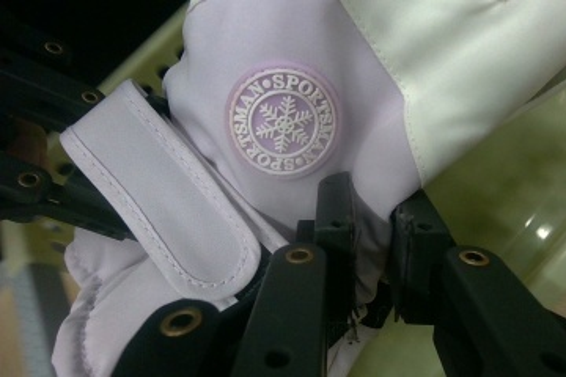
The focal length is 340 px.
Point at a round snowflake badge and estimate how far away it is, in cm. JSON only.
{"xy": [283, 115], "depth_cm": 8.7}
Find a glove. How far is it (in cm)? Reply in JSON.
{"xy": [319, 88], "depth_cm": 8.5}
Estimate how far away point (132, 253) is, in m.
0.109
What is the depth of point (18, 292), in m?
0.133
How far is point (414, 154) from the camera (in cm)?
8.5
